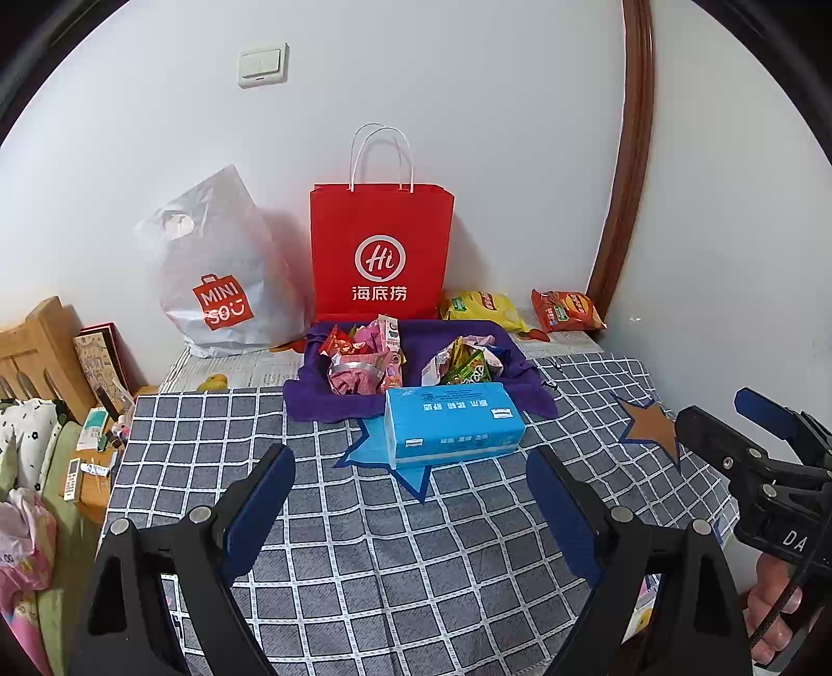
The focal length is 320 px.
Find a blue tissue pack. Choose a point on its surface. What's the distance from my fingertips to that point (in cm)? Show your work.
Where the fingertips would meet: pixel (410, 444), depth ≈ 13.1 cm
Blue tissue pack: pixel (440, 423), depth ≈ 35.0 cm
Forward = object depth − fingertip depth = 35.0 − 13.1 = 21.9 cm
Right of the fingertips ≈ 3.3 cm
Down from the fingertips ≈ 3.4 cm
Straight-line distance = √(forward² + right² + down²) = √(21.9² + 3.3² + 3.4²) = 22.4 cm
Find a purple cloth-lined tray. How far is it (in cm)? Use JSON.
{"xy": [310, 400], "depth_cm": 39.8}
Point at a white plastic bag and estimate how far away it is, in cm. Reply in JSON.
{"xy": [226, 291], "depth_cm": 45.1}
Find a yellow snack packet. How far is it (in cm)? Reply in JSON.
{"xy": [469, 303], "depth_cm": 64.5}
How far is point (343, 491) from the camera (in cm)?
33.0
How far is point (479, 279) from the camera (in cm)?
69.9
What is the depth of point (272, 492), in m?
0.087
